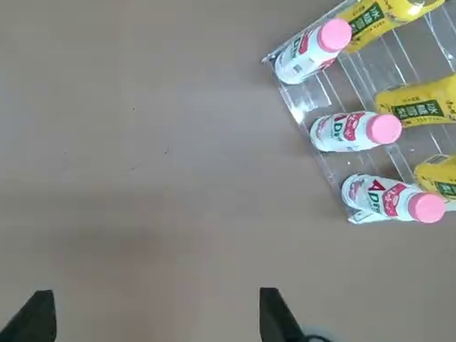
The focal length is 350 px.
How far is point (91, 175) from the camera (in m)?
0.660
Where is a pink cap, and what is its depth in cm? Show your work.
Pixel: (334, 36)
Opposite edges: (323, 24), (345, 47)
Apparent size = sqrt((345 - 323)^2 + (47 - 24)^2) = 32 px
Physical size ≈ 4.0 cm
Distance from the camera = focal length * physical size / apparent size = 350 * 4.0 / 32 = 43.8 cm
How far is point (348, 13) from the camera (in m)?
0.479
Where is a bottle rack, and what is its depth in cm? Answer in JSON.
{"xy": [424, 51], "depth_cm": 53.5}
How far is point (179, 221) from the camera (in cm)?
66.3
